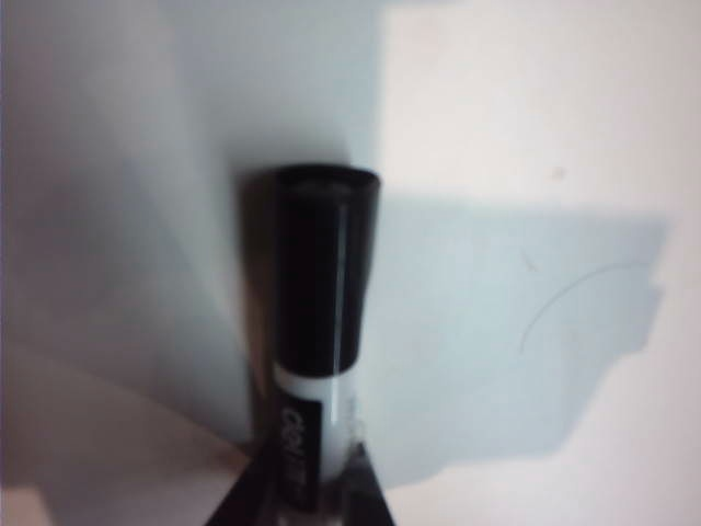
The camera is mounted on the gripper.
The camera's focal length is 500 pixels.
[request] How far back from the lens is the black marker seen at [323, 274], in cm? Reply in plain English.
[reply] In camera coordinates, the black marker seen at [323, 274] has a depth of 7 cm.
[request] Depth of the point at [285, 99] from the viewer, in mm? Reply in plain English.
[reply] The distance from the camera to the point at [285, 99] is 73 mm.
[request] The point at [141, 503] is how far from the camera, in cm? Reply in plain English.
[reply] From the lens, the point at [141, 503] is about 10 cm away.
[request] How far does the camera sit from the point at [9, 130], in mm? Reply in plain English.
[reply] In this image, the depth of the point at [9, 130] is roughly 67 mm.
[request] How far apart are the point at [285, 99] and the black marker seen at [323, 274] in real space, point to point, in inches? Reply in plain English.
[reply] The point at [285, 99] and the black marker seen at [323, 274] sit about 1 in from each other.
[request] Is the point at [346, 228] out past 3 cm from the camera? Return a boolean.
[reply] True
